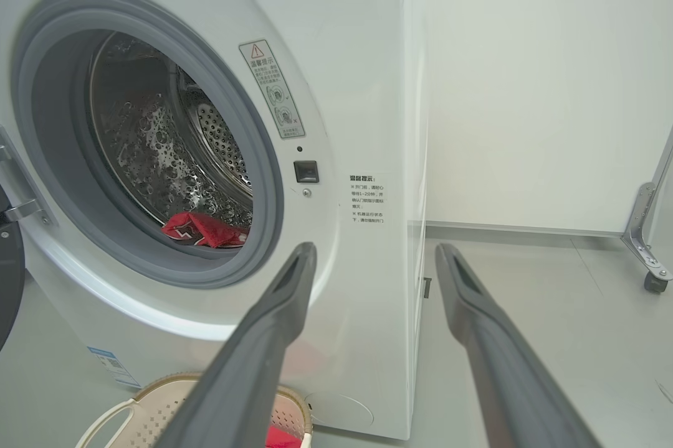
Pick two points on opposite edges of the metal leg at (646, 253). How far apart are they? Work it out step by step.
Actual span ≈ 23.9 cm
Edge pixels: (636, 198), (653, 291)
Apparent span = √((653 - 636)² + (291 - 198)²) = 95 px
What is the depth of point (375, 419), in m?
0.426
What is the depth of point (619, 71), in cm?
63.0
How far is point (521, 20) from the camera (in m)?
0.620
